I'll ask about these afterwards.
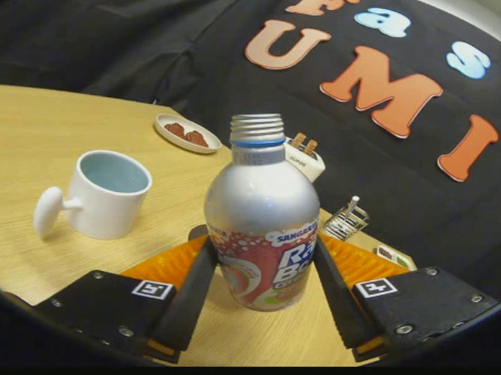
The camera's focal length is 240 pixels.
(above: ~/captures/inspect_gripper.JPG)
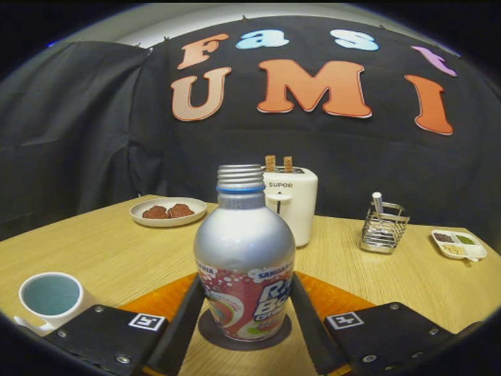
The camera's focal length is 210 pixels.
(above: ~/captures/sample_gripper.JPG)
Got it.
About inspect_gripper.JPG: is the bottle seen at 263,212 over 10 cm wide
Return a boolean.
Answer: false
